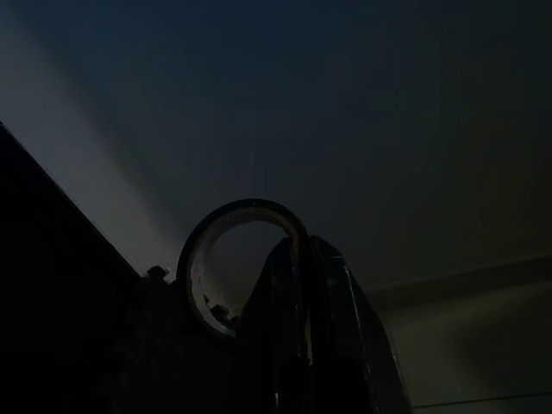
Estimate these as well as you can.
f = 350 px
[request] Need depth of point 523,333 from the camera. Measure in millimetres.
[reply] roughly 796 mm
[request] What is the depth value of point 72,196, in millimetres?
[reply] roughly 543 mm
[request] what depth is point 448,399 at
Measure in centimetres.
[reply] roughly 75.4 cm
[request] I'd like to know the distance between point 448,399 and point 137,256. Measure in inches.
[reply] roughly 27.9 in
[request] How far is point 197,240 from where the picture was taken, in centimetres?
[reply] roughly 10.7 cm
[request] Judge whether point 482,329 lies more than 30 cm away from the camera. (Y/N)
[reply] Y
